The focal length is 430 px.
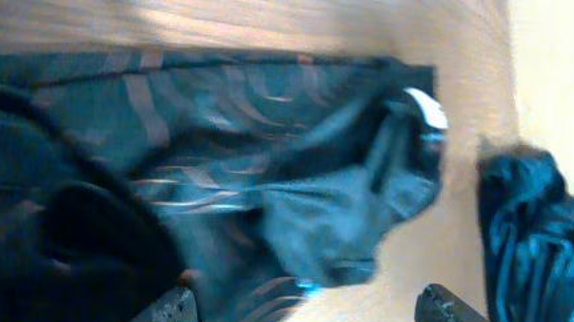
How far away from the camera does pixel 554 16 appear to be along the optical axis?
66.2cm

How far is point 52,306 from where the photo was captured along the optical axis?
5.38 inches

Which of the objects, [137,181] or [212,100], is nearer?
[137,181]

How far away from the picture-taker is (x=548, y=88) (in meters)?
0.680

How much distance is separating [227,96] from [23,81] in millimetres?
81

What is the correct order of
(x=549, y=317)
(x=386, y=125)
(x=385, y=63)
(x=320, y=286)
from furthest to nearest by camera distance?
(x=549, y=317) → (x=385, y=63) → (x=386, y=125) → (x=320, y=286)

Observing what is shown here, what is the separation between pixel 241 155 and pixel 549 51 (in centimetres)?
68.0

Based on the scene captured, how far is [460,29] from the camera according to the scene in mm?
504

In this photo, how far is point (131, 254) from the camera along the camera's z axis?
0.155 meters

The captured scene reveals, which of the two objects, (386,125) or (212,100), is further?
(386,125)

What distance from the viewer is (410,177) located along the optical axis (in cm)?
25.3

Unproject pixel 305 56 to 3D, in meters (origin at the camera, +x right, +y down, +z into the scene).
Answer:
(0.012, -0.064, 0.264)

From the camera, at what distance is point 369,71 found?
287 millimetres

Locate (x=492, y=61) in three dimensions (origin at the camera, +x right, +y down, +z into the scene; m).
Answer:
(0.298, -0.144, 0.611)

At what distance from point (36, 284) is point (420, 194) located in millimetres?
201

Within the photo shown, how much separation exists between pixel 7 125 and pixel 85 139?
2.3 centimetres

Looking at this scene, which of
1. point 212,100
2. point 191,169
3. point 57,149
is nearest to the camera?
point 57,149

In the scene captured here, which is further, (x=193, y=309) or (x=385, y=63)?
(x=385, y=63)

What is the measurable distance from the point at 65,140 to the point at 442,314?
0.414 feet

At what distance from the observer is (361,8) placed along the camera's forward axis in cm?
32.4

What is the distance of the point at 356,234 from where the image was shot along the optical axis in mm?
224

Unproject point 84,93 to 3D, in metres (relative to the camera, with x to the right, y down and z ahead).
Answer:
(-0.070, -0.023, 0.152)

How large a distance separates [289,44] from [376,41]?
0.365 feet
